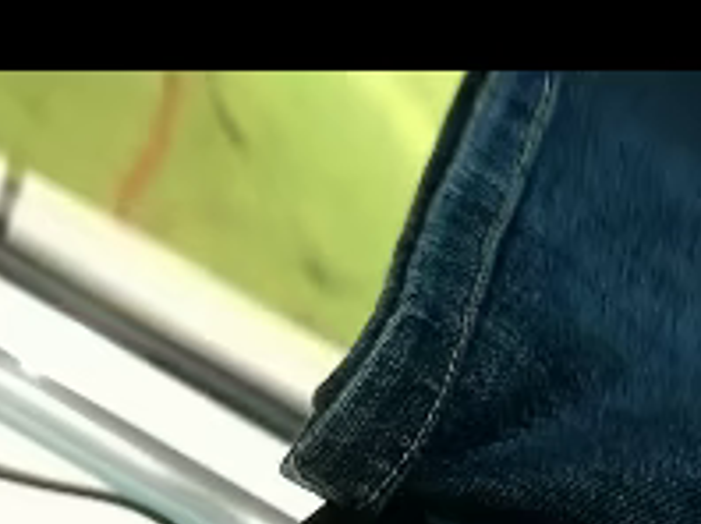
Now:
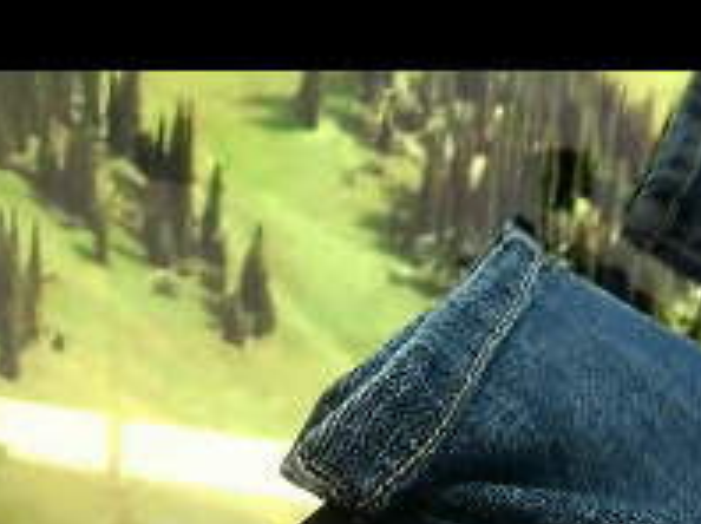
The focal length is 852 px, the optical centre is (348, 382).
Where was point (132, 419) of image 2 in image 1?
out of view
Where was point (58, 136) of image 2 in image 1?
out of view
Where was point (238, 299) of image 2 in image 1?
out of view
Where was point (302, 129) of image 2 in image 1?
out of view
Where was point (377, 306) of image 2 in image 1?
out of view
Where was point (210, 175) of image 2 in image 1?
out of view
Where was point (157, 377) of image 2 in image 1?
out of view
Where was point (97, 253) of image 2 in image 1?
out of view
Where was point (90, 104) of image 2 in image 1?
out of view
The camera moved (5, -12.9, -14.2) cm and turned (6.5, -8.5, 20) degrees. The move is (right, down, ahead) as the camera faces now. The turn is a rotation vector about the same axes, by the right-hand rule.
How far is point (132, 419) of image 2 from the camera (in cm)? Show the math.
Match in image 1: out of view, so can't triangulate
Depth: about 46.5 cm
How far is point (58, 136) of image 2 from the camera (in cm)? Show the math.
Match in image 1: out of view, so can't triangulate
Depth: about 43.6 cm
